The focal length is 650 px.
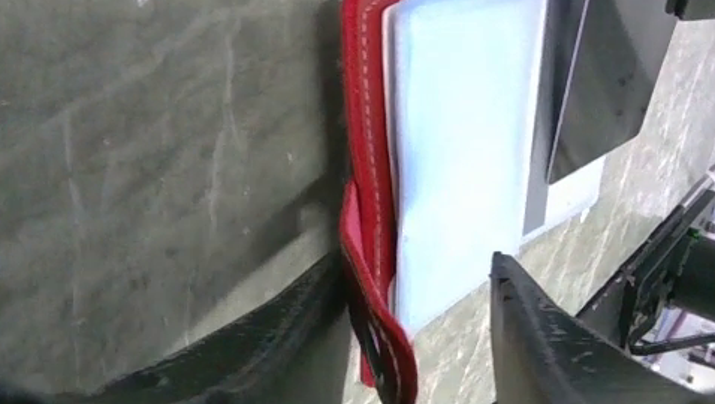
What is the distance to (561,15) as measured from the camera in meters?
0.182

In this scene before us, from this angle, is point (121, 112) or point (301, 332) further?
point (121, 112)

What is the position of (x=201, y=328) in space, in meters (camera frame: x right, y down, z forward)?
(-0.034, 0.028, 0.152)

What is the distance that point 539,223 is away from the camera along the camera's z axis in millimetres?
225

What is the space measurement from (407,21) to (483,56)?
32 mm

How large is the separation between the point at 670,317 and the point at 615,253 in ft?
0.533

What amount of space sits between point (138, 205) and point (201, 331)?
3.7 cm

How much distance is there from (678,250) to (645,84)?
0.303 m

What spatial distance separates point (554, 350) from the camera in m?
0.086

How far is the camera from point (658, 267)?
453mm

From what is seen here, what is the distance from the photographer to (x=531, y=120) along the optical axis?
193mm

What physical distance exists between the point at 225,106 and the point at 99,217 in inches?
1.26

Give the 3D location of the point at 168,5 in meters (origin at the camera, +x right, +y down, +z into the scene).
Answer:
(-0.033, -0.035, 0.120)

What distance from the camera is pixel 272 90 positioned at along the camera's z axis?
14.4cm

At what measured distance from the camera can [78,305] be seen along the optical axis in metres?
0.127

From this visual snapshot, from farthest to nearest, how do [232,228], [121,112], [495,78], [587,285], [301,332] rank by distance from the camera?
[587,285], [495,78], [232,228], [121,112], [301,332]

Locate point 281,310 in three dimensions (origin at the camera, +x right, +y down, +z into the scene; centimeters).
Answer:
(-1.2, 1.7, 10.6)

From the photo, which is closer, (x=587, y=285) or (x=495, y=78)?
(x=495, y=78)

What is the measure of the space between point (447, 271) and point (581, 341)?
0.101 m

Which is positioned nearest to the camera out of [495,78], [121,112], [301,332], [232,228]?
[301,332]

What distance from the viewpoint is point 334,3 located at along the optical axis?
0.490 feet

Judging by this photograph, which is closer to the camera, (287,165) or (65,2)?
(65,2)

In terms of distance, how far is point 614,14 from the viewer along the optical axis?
18.7 cm
